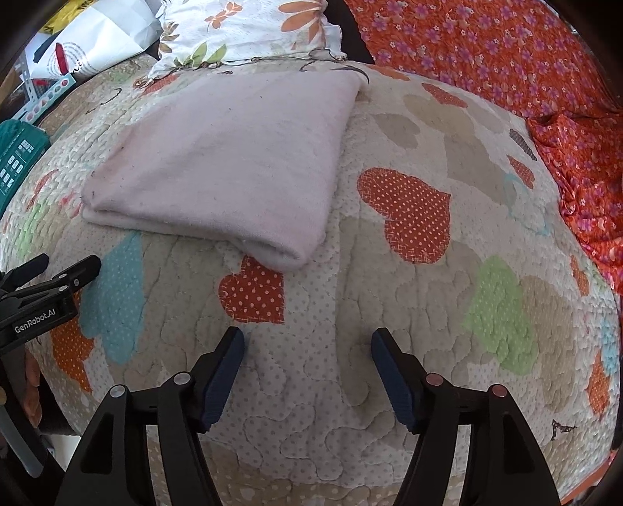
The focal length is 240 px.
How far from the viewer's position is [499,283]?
0.143 metres

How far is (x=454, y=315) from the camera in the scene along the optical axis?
129 mm

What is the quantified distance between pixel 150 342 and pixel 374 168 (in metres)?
0.211

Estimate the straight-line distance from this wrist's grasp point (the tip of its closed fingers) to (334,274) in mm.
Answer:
37

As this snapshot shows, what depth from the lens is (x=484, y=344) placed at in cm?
11.9

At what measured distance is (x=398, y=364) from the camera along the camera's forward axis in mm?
83

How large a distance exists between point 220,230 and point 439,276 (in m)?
0.137

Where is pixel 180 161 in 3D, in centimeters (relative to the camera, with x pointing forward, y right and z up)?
(12.9, -8.3, 6.9)

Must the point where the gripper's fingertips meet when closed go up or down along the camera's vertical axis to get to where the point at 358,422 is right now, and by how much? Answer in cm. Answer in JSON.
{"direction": "down", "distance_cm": 4.3}

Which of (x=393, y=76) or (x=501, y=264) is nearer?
(x=501, y=264)

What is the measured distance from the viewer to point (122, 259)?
0.137 m

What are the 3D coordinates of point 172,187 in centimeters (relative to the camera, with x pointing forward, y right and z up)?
(12.3, -8.3, 4.9)

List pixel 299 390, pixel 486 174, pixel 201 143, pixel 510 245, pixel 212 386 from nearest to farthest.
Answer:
pixel 212 386 → pixel 299 390 → pixel 201 143 → pixel 510 245 → pixel 486 174

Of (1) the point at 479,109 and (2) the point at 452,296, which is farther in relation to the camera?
(1) the point at 479,109

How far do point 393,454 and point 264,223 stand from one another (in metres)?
0.140

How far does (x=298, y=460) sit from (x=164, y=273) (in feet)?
0.442

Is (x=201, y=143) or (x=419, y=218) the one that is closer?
(x=201, y=143)

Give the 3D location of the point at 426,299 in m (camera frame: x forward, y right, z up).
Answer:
(0.134, 0.073, -0.020)

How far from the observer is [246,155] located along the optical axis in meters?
0.129

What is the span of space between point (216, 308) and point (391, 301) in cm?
10.0

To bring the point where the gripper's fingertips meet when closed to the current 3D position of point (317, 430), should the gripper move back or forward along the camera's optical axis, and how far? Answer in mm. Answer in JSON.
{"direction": "back", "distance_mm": 29}

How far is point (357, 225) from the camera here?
6.22 inches

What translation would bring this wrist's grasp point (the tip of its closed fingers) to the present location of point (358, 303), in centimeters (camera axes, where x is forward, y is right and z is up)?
(0.3, 2.8, 1.6)

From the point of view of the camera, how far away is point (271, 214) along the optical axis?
115mm

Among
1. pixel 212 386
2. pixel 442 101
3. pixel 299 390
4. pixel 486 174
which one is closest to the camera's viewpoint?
pixel 212 386

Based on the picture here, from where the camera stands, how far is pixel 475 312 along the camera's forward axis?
130mm

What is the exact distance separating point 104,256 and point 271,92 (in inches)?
7.42
